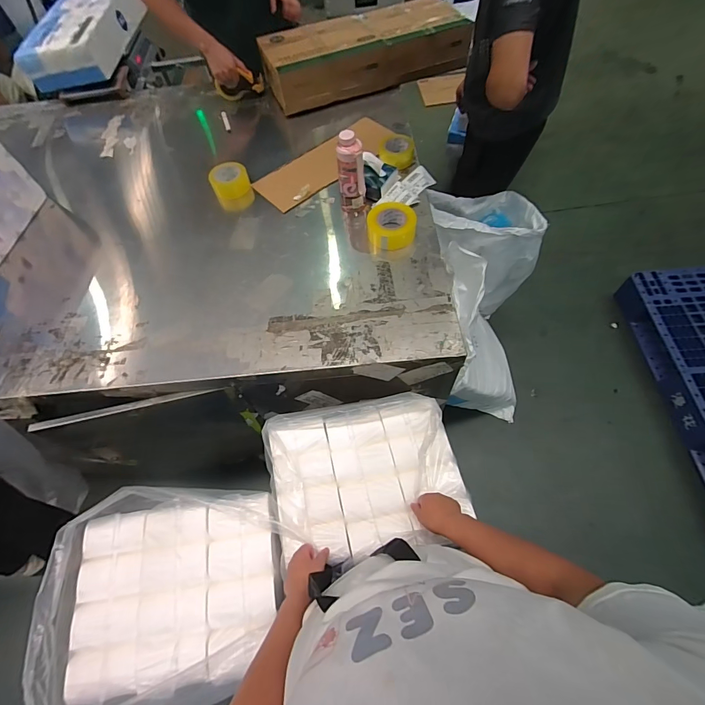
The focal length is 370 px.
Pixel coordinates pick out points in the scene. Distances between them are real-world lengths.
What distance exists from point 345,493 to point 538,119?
1.222 metres

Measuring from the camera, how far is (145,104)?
1478 millimetres

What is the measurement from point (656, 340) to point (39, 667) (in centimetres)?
205.7

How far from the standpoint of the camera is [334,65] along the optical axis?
1311 mm

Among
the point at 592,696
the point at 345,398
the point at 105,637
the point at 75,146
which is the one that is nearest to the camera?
the point at 592,696

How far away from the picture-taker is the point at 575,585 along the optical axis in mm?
404

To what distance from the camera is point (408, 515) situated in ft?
2.441

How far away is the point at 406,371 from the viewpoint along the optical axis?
0.923 meters

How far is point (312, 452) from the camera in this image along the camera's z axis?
2.658ft

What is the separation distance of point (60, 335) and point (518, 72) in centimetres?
124.9

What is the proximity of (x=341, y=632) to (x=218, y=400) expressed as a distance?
3.770 feet

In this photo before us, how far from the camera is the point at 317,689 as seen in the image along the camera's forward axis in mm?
271

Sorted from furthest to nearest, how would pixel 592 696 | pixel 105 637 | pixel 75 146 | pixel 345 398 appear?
pixel 75 146 > pixel 345 398 > pixel 105 637 > pixel 592 696

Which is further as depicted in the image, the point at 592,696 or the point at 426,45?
the point at 426,45

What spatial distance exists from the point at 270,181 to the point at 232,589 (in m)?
1.110

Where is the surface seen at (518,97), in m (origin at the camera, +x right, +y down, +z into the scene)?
(0.369, -0.567, 0.830)

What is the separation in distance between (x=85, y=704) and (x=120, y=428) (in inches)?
32.02

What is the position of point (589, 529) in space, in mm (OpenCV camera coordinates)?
(886, 662, 1395)

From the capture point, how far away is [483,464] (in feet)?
5.216

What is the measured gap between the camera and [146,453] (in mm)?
1333

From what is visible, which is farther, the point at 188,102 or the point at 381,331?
the point at 188,102

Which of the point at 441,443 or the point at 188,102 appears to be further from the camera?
the point at 188,102

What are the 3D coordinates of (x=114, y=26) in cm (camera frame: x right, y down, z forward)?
(-97.8, -134.1, 153.3)
